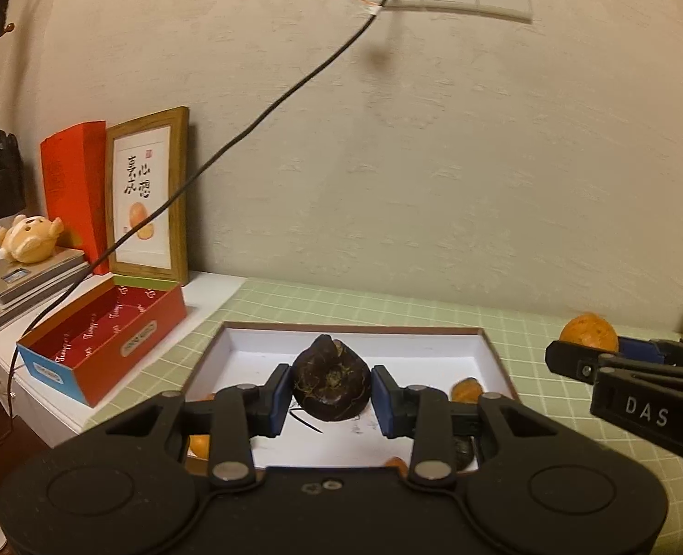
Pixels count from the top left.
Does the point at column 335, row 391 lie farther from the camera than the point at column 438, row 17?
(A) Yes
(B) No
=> B
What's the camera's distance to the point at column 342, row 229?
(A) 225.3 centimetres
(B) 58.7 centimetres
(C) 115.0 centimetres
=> B
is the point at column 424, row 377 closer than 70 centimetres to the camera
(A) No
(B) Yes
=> B
